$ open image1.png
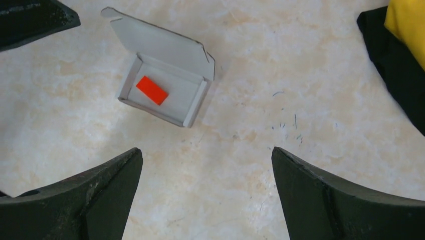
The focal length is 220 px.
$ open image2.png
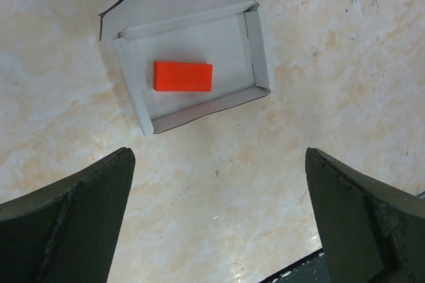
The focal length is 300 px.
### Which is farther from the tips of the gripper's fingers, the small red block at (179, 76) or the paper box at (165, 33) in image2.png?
The paper box

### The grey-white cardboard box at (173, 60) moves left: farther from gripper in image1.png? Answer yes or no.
Yes

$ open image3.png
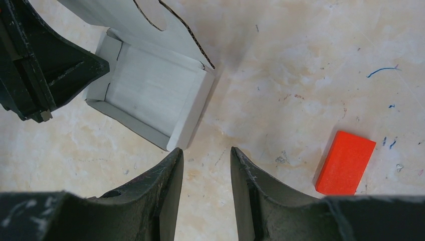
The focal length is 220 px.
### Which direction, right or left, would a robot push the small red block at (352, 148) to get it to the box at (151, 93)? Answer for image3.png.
Left

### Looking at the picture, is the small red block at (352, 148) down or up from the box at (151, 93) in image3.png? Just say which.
Down

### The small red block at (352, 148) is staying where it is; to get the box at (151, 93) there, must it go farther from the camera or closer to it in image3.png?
Closer

